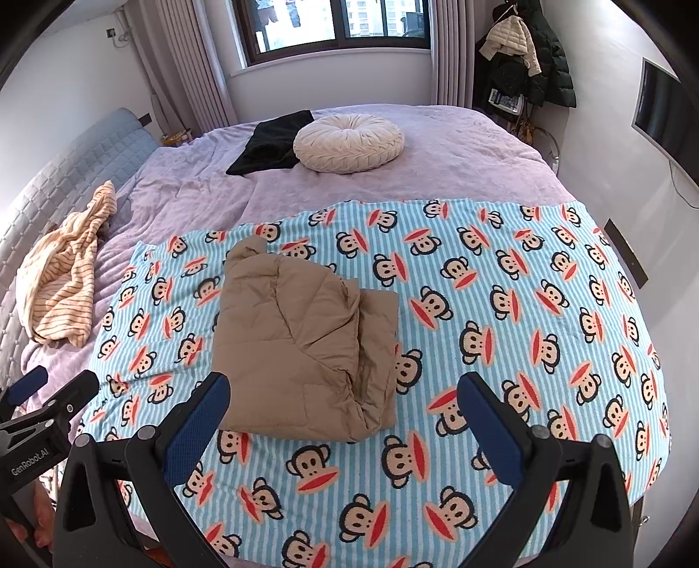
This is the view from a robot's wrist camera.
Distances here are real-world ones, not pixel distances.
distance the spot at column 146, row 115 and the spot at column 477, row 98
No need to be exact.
95 inches
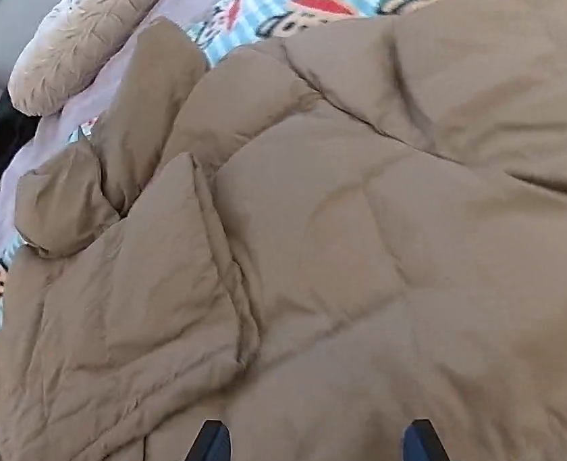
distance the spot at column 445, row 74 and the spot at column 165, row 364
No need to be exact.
8 inches
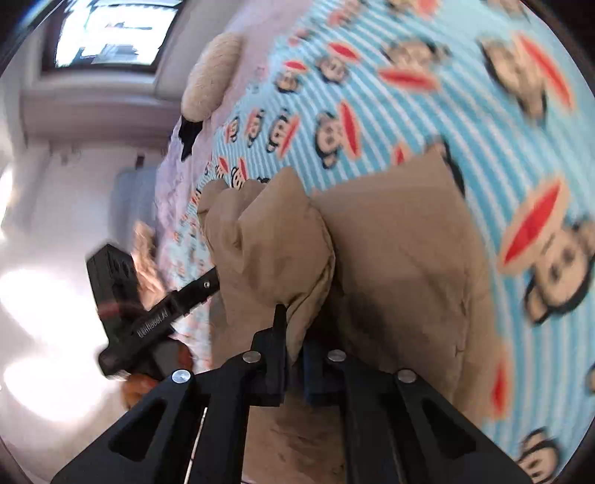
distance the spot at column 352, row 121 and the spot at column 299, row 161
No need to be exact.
4 inches
